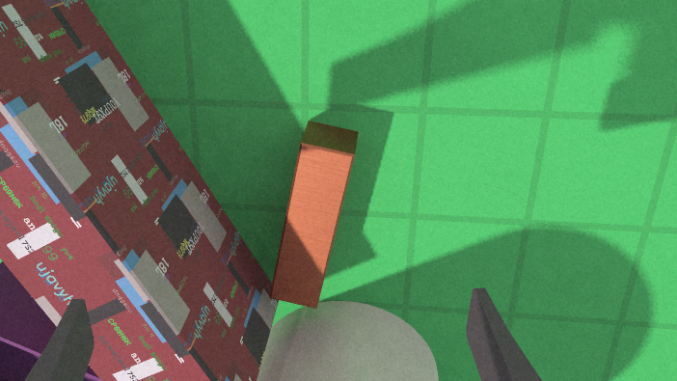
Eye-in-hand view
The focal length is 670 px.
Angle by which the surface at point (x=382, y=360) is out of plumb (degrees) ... 0°
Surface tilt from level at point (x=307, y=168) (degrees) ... 0°
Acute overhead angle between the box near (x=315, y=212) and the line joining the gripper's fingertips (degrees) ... 78°
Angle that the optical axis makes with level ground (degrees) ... 65°
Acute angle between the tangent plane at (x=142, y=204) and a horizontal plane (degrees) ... 90°
